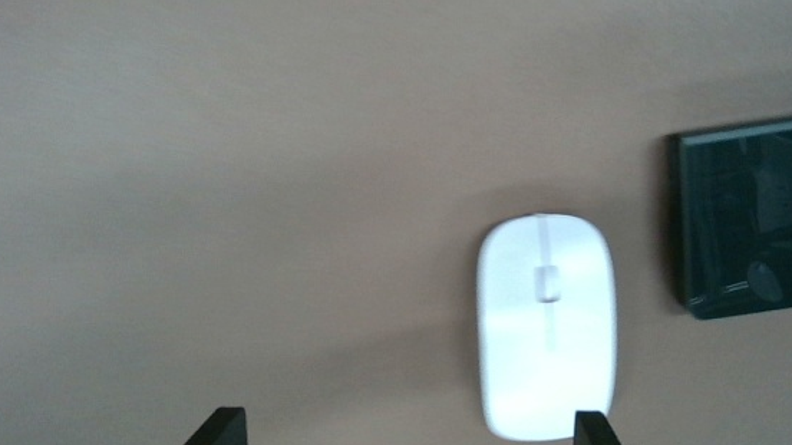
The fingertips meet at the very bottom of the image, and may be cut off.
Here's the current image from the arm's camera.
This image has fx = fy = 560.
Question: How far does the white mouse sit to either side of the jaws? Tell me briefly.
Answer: Close to 5.2 centimeters to the right.

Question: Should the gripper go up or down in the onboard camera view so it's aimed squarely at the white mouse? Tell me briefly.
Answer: Up.

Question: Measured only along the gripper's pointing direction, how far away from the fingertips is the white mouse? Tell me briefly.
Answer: 6.7 centimeters forward.

